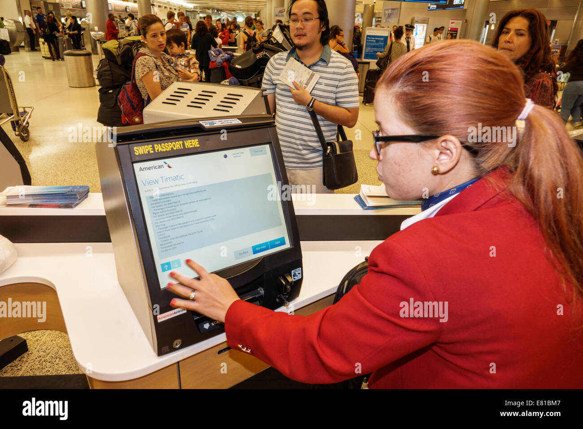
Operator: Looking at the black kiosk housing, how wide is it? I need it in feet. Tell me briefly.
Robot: Something like 1.3 feet.
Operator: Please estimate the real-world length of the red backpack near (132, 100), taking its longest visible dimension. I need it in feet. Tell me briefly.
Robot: That's around 1.4 feet.
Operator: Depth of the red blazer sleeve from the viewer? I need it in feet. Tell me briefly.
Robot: Estimated at 2.8 feet.
